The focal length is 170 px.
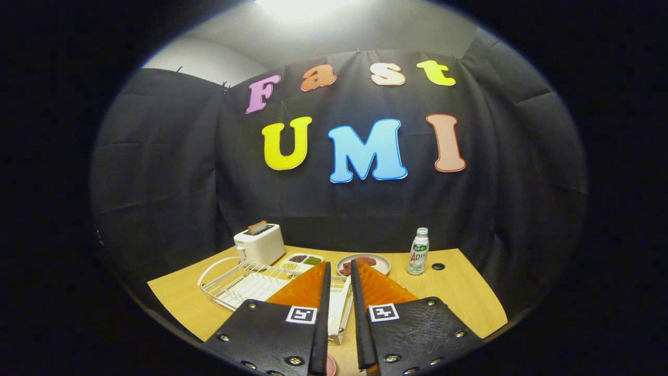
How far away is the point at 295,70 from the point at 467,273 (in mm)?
1462

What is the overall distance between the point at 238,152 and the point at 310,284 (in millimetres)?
1062

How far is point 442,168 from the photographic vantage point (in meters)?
0.632

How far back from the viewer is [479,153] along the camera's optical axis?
1.882 ft

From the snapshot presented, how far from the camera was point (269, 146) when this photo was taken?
83.7 cm

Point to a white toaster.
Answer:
(259, 244)

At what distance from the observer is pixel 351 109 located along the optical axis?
0.716 meters

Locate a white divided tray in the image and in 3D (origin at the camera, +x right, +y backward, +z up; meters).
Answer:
(301, 262), at (-0.148, -0.626, -0.314)

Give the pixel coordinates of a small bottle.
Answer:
(418, 252)

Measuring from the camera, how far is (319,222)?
0.798 meters

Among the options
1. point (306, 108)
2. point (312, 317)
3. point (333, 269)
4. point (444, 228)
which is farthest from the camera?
point (306, 108)

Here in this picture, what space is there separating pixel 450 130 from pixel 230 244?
147.7 cm

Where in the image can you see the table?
(465, 297)

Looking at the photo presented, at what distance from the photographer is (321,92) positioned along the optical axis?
29.55 inches

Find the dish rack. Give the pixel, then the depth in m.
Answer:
[235, 284], 0.430 m

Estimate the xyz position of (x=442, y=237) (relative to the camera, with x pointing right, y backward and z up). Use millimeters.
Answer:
(474, -654, -226)

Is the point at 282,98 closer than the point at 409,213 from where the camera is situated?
No

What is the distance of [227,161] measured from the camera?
90.9 cm

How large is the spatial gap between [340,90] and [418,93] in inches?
15.54

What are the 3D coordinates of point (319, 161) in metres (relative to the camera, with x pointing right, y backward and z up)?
(-0.089, -0.775, 0.176)

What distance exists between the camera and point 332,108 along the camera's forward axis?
74.1 cm

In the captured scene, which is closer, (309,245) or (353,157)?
(353,157)

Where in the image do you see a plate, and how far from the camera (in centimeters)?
(381, 266), 57.6 centimeters
